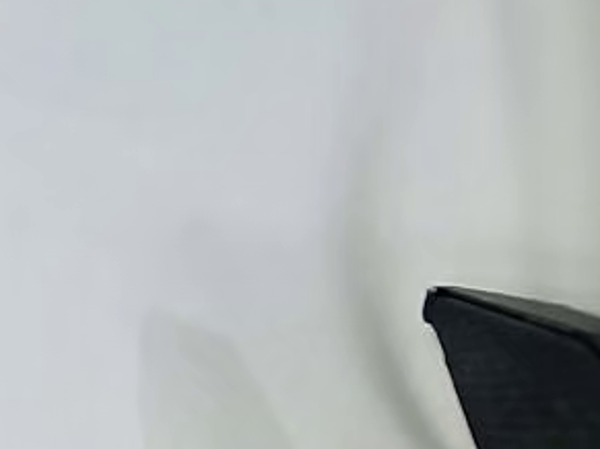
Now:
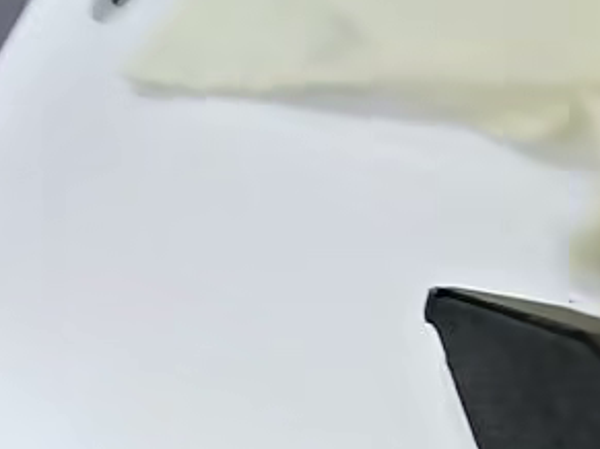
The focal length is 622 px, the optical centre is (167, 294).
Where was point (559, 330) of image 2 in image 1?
on the gripper
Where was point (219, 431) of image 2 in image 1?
out of view
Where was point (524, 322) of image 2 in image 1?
on the gripper
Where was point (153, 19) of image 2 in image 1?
out of view
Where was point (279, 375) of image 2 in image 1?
out of view
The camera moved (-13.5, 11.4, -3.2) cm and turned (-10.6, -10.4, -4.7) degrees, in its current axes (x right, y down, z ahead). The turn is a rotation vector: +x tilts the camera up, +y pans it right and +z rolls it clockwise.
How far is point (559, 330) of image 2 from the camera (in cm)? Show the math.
Same point in image 1: it moves with the camera, so can't triangulate
Depth by eye ≈ 6.8 cm
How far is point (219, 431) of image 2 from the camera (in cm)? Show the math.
Same point in image 1: out of view, so can't triangulate
Depth by eye ≈ 21.6 cm
